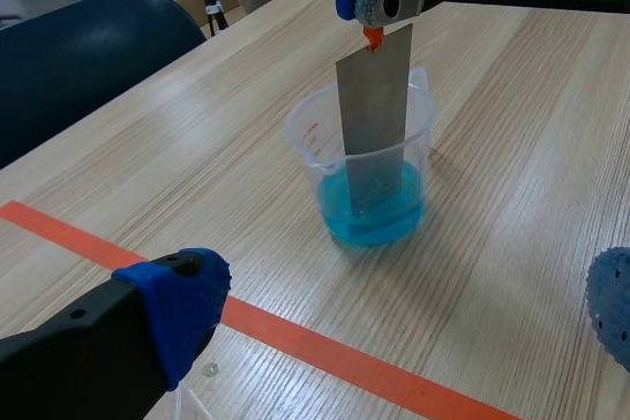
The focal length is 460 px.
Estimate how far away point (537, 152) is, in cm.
37.1
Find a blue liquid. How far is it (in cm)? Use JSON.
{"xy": [390, 217], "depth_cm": 30.2}
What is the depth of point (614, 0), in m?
0.552
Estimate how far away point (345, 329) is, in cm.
27.8
